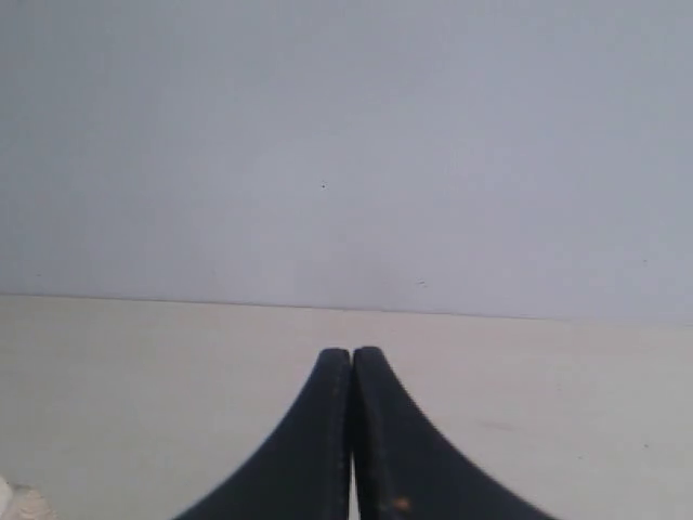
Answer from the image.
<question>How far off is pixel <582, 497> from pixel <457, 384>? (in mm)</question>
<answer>Approximately 143 mm</answer>
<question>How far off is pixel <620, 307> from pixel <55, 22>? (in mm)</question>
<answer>Approximately 628 mm</answer>
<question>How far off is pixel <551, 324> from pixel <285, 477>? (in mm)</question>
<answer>Approximately 567 mm</answer>
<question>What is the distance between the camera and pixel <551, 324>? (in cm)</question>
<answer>Approximately 58.4 cm</answer>
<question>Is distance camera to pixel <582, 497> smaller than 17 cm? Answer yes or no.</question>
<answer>No</answer>
